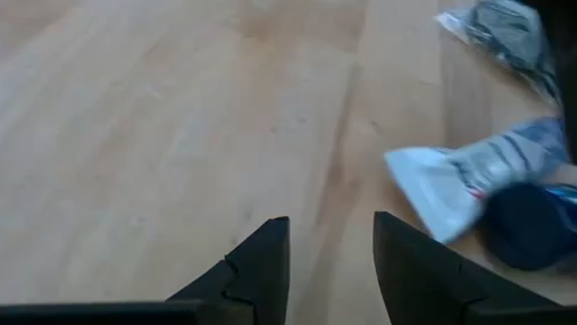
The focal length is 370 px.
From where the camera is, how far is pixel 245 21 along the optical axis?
0.196 m

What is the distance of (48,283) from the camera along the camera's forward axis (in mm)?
101

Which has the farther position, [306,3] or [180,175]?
[306,3]

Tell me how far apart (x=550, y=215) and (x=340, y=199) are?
0.220 ft

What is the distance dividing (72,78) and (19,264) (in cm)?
7.9

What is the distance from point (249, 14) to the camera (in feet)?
0.658

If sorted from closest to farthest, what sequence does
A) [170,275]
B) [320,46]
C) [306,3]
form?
1. [170,275]
2. [320,46]
3. [306,3]

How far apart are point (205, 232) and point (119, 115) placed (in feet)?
0.199

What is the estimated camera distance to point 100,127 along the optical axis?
0.137m

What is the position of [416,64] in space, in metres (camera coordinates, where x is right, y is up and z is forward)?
(0.069, 0.053, 0.197)

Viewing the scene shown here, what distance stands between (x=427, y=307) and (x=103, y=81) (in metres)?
0.144

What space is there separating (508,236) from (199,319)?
0.121m

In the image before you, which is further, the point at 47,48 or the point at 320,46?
the point at 320,46

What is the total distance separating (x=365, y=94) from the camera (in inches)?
6.80

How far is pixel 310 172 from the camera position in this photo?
0.139m

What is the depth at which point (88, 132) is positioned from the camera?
0.134 m

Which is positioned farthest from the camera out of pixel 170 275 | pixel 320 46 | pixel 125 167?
pixel 320 46

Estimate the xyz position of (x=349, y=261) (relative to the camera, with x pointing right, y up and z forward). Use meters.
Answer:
(0.020, -0.032, 0.119)

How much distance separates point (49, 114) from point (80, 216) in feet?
0.157

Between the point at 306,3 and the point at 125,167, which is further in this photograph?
the point at 306,3

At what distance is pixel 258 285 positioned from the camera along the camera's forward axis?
0.213 ft

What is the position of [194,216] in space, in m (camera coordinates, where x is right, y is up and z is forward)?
(-0.030, -0.017, 0.120)

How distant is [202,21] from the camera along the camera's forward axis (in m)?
0.189
